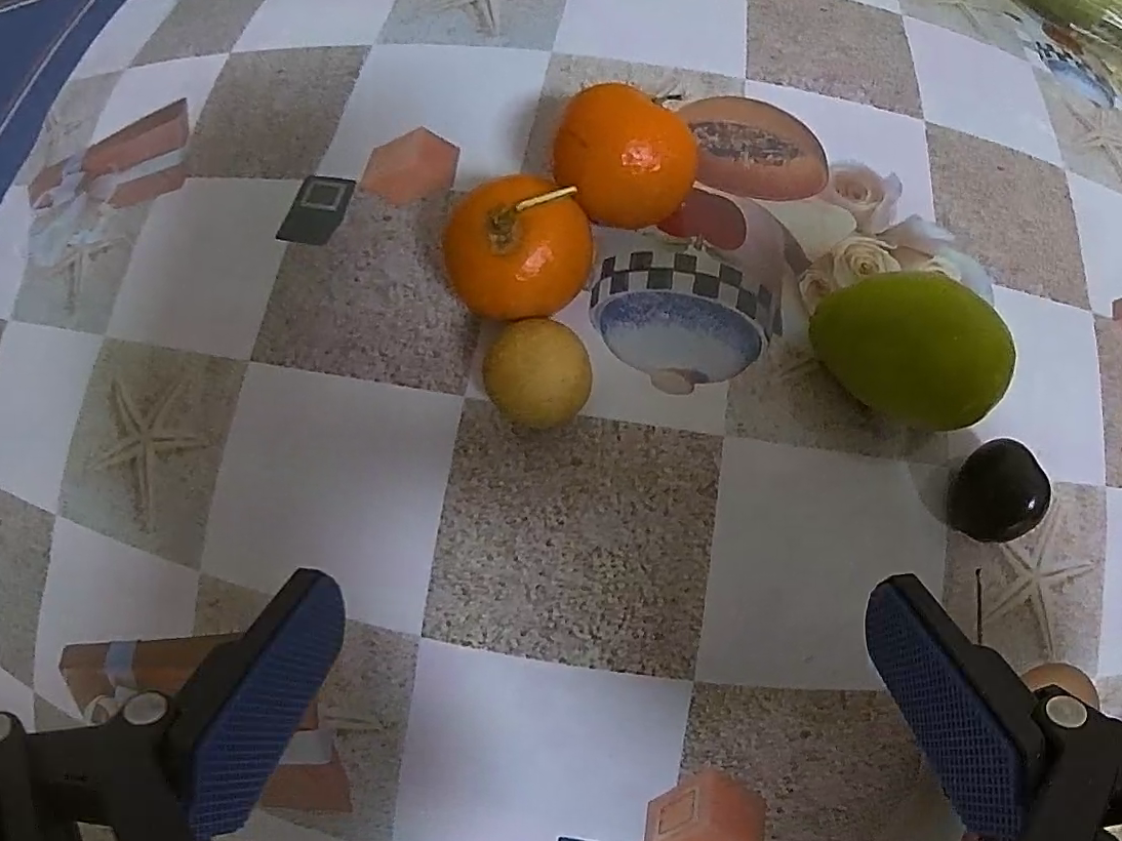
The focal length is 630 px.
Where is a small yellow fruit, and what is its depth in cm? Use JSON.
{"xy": [534, 368], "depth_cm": 14.1}
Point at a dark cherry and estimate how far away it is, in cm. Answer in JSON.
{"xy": [1001, 489], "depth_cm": 13.5}
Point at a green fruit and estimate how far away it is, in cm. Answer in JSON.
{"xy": [910, 341], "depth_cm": 13.4}
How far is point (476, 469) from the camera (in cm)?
15.4
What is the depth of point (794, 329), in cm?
16.7
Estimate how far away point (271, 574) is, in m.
0.143
